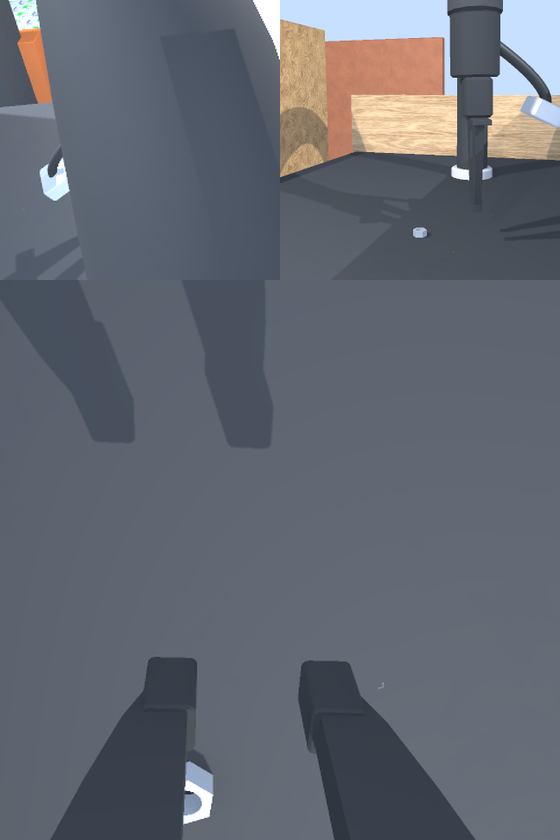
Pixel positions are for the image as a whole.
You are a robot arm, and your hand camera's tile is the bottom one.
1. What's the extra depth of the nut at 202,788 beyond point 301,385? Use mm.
40mm
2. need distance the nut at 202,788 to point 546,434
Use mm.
136mm
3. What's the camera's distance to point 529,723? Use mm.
200mm
